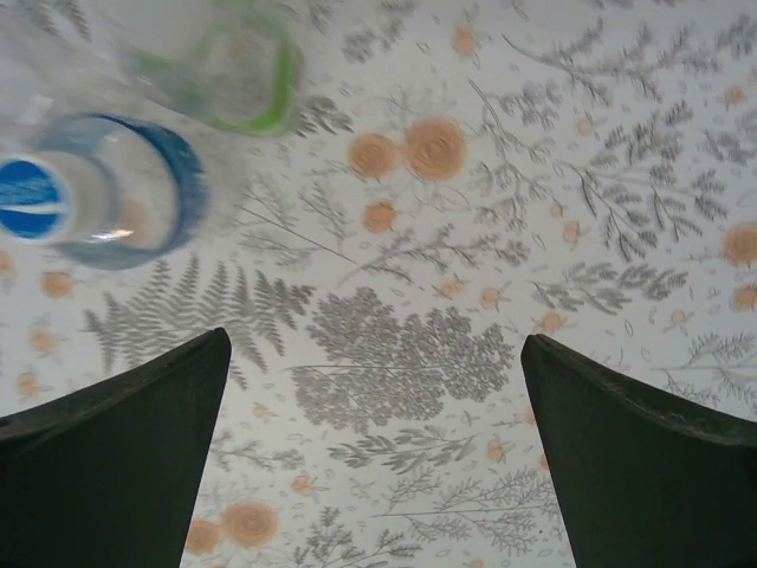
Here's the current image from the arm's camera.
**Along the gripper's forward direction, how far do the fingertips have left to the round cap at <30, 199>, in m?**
0.031 meters

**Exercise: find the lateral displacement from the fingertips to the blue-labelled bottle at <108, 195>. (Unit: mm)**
93 millimeters left

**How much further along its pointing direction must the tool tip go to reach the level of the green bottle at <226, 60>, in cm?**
20.4 centimeters

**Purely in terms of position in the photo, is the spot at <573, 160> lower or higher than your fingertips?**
higher

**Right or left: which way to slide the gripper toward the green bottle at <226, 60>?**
left

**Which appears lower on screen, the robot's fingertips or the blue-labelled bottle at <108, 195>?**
the robot's fingertips

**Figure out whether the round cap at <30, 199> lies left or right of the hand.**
left

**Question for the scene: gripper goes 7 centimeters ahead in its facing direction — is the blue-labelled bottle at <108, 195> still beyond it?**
no

